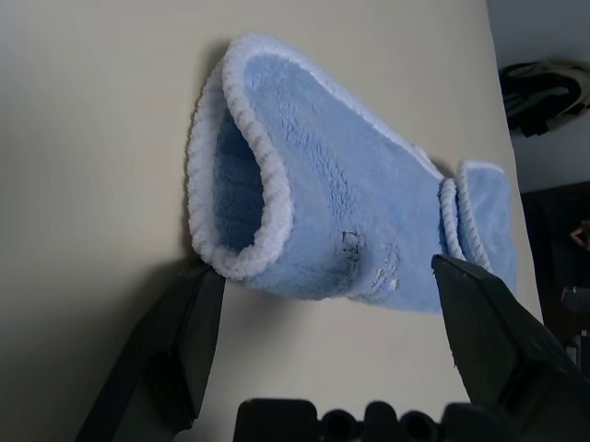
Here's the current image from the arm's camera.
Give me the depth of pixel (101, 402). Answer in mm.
65
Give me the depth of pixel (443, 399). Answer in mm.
261
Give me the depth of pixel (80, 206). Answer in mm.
96
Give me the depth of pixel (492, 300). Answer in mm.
85
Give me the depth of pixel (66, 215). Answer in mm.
93
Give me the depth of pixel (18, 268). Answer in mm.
84
